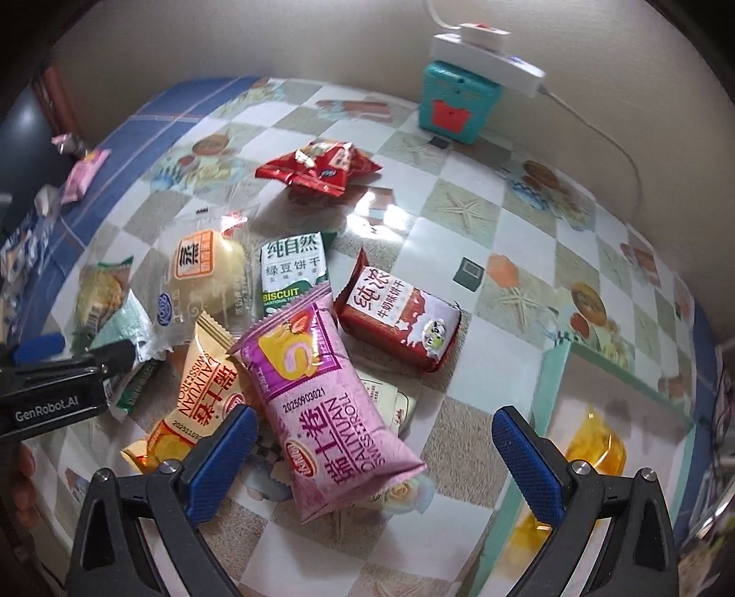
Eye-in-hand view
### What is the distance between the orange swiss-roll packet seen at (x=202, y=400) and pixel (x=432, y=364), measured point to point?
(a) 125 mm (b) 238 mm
a

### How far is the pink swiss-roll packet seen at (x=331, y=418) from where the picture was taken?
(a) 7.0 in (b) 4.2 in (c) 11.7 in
b

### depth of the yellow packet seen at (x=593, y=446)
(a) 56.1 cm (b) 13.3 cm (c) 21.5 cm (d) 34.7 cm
b

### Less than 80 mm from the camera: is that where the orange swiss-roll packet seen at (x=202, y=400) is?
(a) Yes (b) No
b

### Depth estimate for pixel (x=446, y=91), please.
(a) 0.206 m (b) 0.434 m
a

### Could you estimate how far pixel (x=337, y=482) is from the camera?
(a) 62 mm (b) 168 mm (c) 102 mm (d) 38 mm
c

